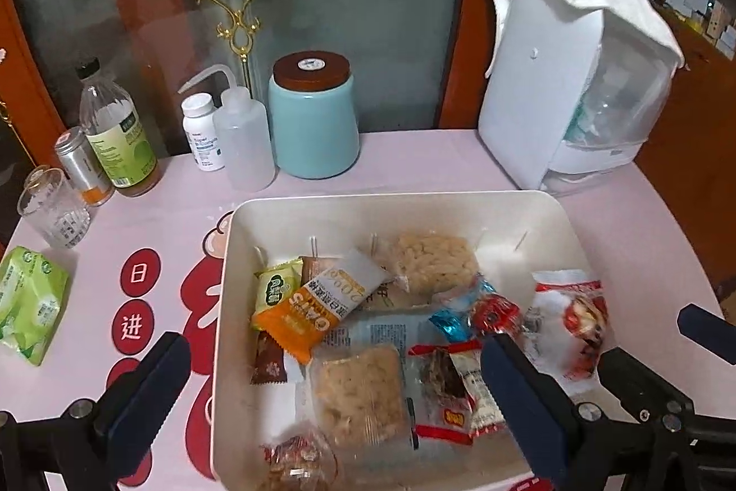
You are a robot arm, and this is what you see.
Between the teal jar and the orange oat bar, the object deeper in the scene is the teal jar.
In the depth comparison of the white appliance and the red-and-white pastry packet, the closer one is the red-and-white pastry packet.
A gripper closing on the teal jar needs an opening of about 0.10 meters.
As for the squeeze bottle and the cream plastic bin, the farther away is the squeeze bottle.
